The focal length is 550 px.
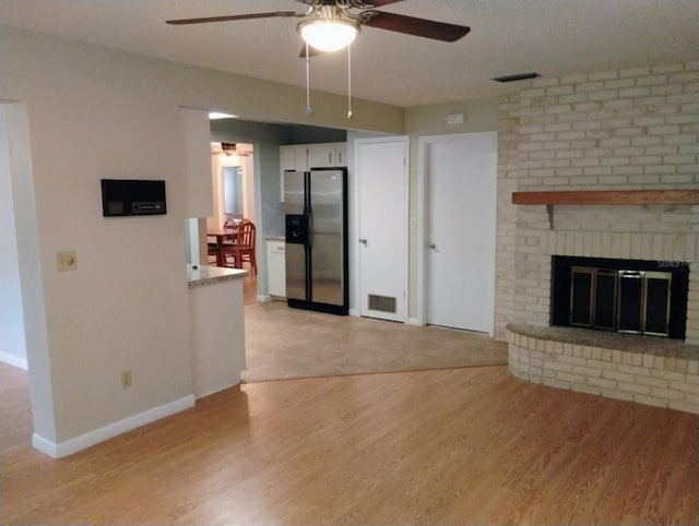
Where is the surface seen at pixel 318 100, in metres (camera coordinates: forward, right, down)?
(4.68, -0.26, -1.37)

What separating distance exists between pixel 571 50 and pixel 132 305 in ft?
10.2

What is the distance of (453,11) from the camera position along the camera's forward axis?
2.58 meters

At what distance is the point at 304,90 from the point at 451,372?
8.50 ft

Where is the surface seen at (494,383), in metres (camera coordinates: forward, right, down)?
(4.21, 1.10, 0.92)

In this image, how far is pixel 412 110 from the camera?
5.78 meters

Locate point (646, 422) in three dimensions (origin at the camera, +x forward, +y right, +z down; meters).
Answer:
(3.50, 1.87, 1.01)

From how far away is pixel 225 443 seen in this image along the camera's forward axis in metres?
3.27

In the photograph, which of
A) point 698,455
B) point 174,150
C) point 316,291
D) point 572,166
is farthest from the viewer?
point 316,291

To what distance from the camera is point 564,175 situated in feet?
14.4

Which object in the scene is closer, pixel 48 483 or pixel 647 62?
pixel 48 483

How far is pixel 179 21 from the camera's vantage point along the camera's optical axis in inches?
83.0

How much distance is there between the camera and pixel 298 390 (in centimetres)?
411

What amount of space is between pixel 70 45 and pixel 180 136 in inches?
32.6

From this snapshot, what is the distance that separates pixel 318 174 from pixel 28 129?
381 centimetres

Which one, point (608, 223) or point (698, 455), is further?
point (608, 223)

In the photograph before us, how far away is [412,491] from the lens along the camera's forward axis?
8.94ft

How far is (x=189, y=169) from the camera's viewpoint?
3.73 m

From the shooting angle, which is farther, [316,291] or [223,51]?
[316,291]

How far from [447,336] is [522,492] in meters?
2.86

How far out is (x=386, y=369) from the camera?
14.9 ft

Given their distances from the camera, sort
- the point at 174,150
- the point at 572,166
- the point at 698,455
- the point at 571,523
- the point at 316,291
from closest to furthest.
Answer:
the point at 571,523
the point at 698,455
the point at 174,150
the point at 572,166
the point at 316,291

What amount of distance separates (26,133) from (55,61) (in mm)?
421
